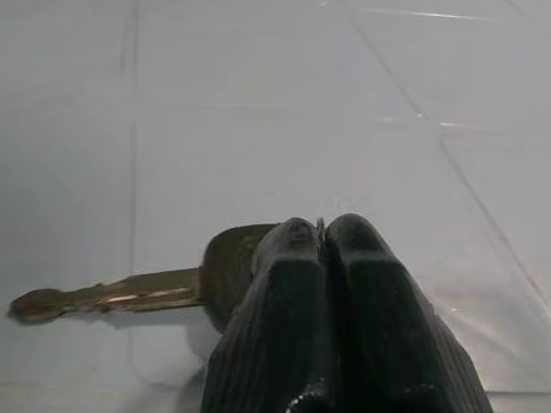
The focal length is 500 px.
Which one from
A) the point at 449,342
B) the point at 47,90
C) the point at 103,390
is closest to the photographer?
the point at 449,342

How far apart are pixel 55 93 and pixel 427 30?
0.632 ft

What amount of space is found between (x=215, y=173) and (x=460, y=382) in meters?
0.12

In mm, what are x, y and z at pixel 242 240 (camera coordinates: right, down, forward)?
(-9, 9, 130)

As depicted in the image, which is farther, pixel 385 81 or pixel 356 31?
pixel 356 31

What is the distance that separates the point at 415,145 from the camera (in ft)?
0.63

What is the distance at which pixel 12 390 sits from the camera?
10.9 cm

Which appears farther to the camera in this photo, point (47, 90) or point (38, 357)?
point (47, 90)

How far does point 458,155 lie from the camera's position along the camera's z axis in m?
0.19

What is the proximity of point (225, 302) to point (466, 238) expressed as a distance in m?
0.08

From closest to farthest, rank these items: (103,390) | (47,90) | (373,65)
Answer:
(103,390)
(47,90)
(373,65)

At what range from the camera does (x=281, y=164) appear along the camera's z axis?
174 millimetres

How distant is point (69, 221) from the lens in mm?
145

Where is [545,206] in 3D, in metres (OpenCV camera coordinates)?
(0.093, 0.000, 0.172)

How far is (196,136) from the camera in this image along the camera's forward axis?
0.597 ft

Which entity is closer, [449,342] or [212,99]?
[449,342]

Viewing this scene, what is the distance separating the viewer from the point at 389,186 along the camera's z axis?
172 millimetres

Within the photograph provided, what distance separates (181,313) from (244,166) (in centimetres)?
6.3

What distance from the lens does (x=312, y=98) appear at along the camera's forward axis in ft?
0.69

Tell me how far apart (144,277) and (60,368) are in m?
0.03

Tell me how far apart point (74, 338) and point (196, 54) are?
14.9 cm

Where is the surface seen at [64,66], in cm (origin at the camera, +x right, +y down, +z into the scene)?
(-8.9, -5.9, 21.1)

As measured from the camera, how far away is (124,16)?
0.821ft
